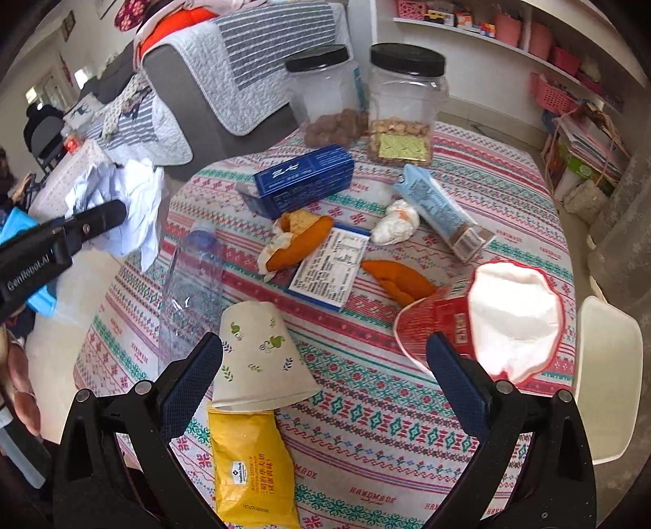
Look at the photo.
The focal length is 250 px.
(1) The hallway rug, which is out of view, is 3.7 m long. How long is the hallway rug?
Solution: The hallway rug is 3.7 m long.
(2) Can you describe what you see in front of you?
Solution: A table with a patterned cloth holds two clear jars of food, a dark blue box, several packets, a paper cup, a clear plastic bottle and a red tub lying on its side. Two black gripper jaws reach in from the bottom. Behind the table are a grey sofa draped with quilts and white shelves with baskets and pots.
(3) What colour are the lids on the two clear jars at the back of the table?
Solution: Black
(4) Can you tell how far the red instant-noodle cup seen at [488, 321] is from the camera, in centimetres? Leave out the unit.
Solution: 11.6
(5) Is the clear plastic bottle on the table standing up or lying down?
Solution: Lying down
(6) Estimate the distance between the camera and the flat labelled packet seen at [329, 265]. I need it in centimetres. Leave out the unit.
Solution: 23.9
